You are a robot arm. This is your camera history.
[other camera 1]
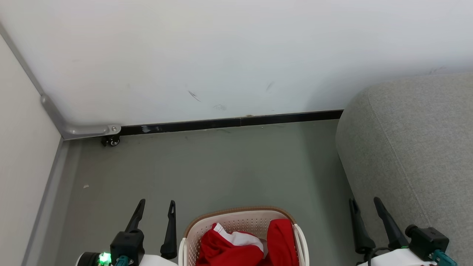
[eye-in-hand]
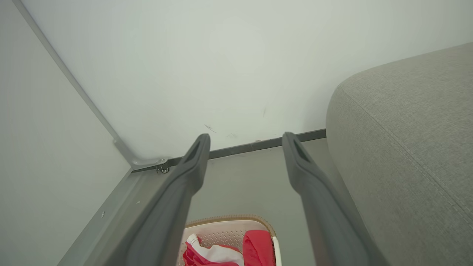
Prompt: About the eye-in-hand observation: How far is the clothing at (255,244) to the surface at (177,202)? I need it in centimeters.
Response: 37.2 cm

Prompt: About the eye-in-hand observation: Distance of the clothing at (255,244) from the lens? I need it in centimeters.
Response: 37.6 cm

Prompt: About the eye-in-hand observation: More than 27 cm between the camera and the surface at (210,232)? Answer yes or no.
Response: Yes

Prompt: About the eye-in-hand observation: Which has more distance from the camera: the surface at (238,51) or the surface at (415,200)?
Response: The surface at (238,51)

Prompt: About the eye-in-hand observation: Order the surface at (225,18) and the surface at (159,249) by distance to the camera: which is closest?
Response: The surface at (159,249)

